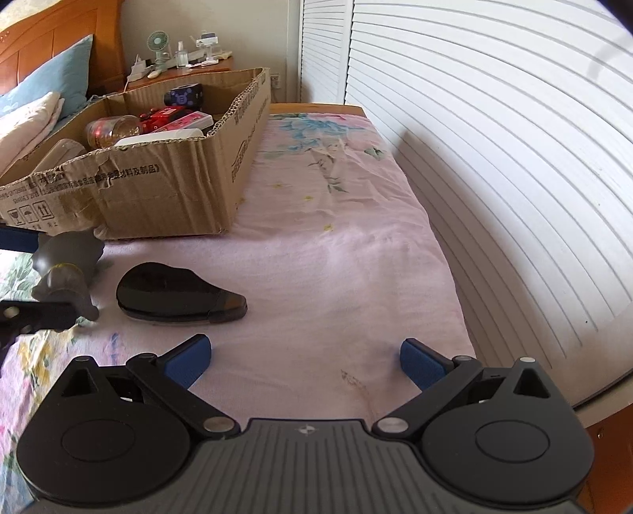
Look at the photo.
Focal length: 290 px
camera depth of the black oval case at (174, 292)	0.160 meters
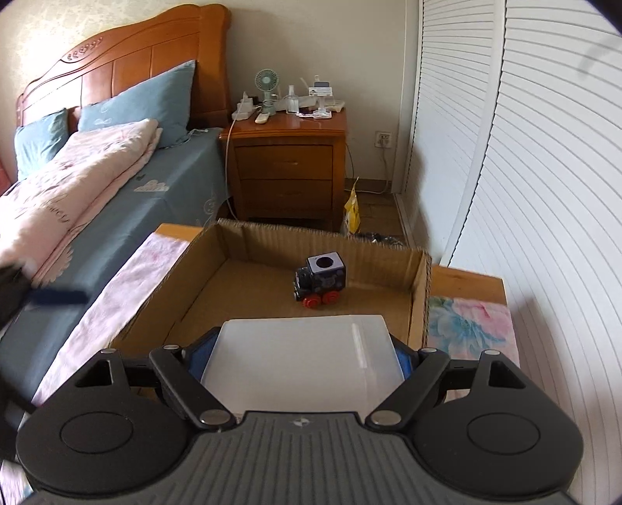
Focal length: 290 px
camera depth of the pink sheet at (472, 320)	0.293 meters
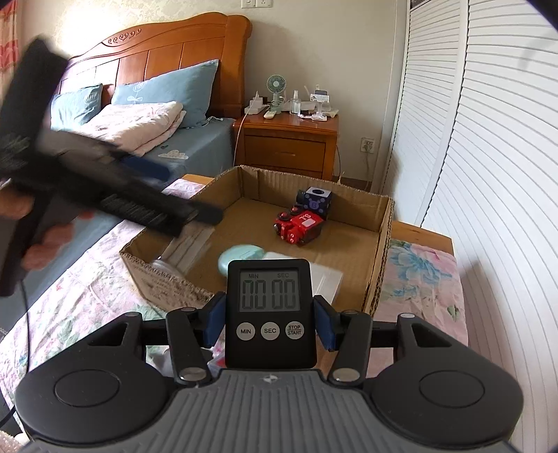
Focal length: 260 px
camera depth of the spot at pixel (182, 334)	0.077 meters
